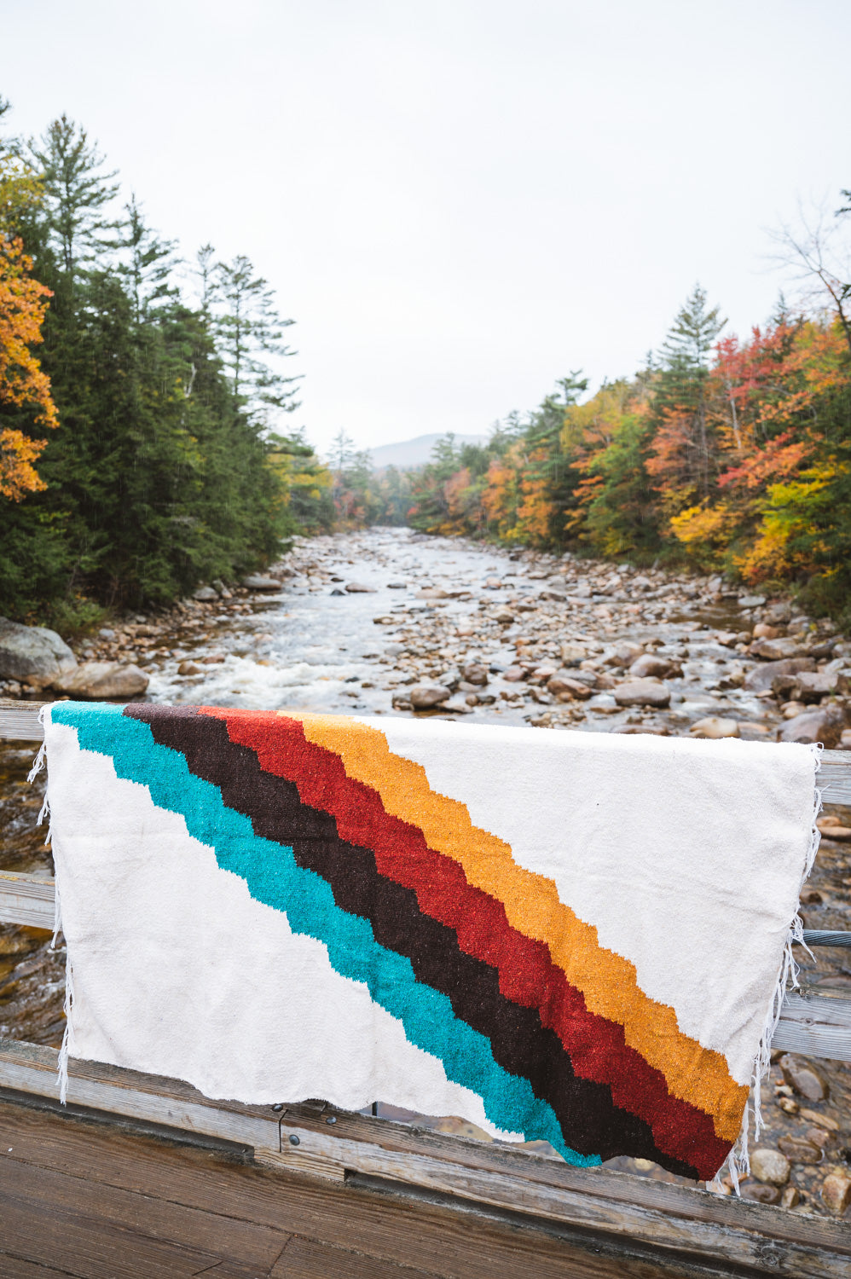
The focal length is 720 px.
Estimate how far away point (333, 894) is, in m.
1.767
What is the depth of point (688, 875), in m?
1.578
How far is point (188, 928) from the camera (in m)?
1.832
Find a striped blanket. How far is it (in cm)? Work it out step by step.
Location: (436, 913)
Opposite edges: (58, 869), (787, 958)
Apparent span = sqrt((787 - 58)^2 + (958 - 869)^2) = 734 px
True span ≈ 175.8 cm
Depth = focal length * true span / apparent span = 720 * 175.8 / 734 = 172.4 cm
